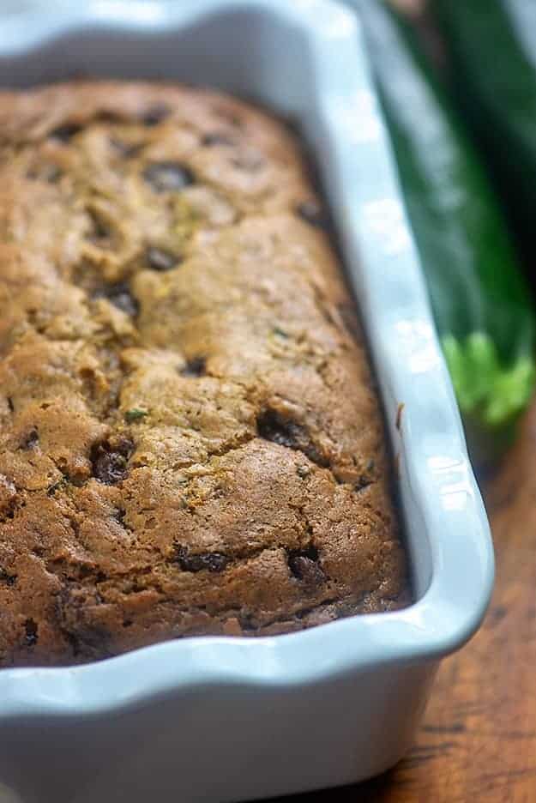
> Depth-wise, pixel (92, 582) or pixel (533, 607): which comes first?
pixel (92, 582)
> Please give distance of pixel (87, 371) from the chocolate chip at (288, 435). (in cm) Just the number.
3.9
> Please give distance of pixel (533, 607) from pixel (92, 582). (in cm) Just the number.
10.5
